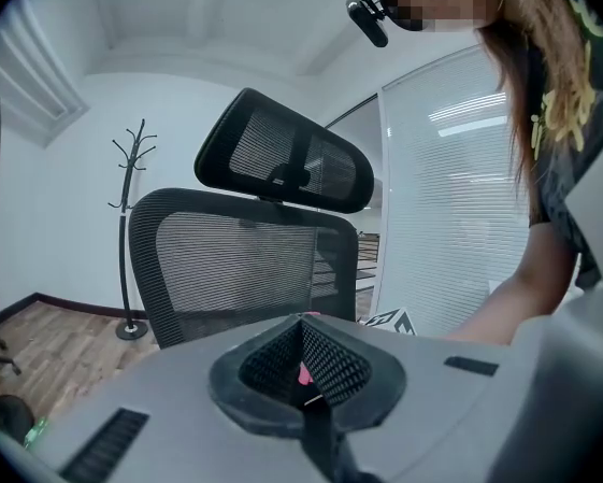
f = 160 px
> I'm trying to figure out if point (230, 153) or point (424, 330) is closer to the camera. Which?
point (230, 153)
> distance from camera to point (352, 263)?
47.7cm
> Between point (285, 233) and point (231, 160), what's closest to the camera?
point (231, 160)
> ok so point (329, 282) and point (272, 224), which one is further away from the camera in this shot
point (329, 282)
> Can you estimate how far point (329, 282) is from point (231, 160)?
36.5cm
